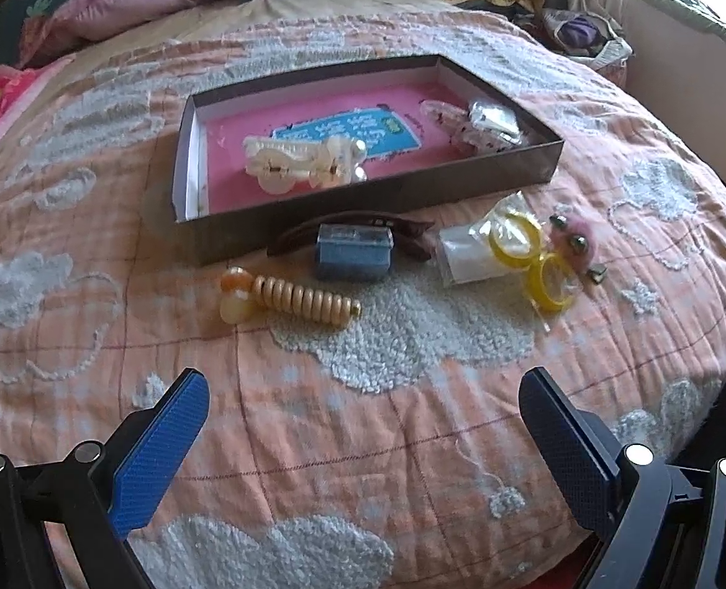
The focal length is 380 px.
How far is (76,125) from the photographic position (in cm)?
39.6

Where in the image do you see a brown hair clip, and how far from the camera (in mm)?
(294,236), 231 mm

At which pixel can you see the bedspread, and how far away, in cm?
(362,432), 18.3 cm

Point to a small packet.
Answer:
[492, 120]

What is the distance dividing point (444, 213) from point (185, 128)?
0.803ft

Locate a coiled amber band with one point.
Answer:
(299, 298)

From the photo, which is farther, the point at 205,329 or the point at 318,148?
the point at 318,148

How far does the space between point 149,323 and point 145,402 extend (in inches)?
2.05

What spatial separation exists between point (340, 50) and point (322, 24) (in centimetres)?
20.4

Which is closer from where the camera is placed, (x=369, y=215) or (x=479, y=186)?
(x=369, y=215)

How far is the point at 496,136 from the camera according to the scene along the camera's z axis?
259 mm

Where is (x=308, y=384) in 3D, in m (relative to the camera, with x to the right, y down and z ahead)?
(-0.028, 0.048, 0.197)

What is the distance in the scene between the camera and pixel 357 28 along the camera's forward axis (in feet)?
1.95

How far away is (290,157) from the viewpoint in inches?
10.35

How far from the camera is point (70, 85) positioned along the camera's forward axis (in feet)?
1.65

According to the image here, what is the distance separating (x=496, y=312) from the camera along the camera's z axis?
0.743 feet

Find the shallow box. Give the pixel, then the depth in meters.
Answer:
(374,188), 0.238 meters

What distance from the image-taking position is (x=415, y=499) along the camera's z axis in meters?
0.17

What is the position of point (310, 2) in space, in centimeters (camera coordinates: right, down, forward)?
(-14.3, -78.3, 80.5)

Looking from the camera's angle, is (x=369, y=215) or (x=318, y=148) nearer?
(x=369, y=215)

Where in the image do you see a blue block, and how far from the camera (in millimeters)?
[353, 251], 218 millimeters

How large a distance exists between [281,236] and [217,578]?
0.20 meters

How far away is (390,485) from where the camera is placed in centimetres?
17.0
